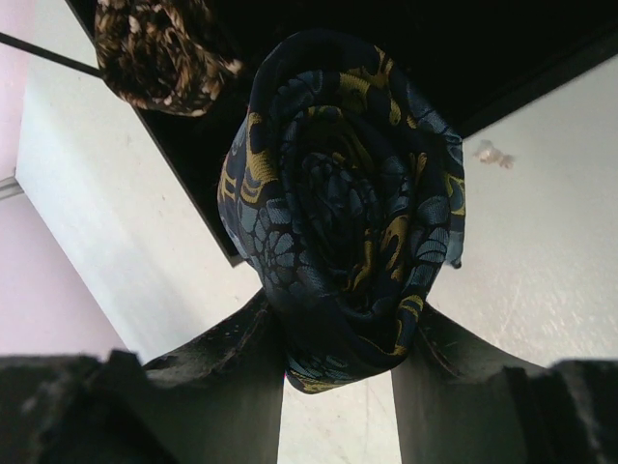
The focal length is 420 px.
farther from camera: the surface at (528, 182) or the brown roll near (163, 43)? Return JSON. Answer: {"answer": "brown roll near (163, 43)"}
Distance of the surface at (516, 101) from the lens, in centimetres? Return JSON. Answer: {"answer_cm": 16.2}
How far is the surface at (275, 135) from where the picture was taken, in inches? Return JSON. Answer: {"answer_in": 4.1}
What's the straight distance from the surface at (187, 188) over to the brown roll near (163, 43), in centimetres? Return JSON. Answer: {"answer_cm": 8.2}
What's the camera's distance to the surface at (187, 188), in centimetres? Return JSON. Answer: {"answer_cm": 26.4}
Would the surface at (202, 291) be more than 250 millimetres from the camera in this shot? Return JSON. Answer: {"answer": true}
